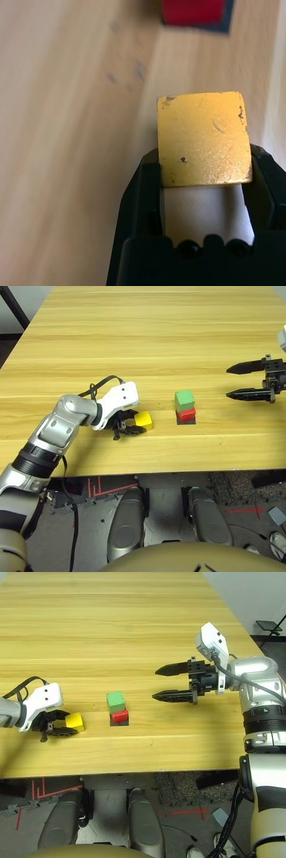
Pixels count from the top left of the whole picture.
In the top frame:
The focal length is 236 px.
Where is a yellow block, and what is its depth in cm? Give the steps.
Location: (203, 137)
Endpoints: (157, 142), (248, 136)
Span in pixels = sqrt((248 - 157)^2 + (142 - 136)^2) = 91 px
Actual span: about 4.3 cm
Distance = focal length * actual span / span in pixels = 236 * 4.3 / 91 = 11.2 cm
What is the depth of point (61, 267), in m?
0.138
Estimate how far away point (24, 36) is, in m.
0.180
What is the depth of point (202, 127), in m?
0.117
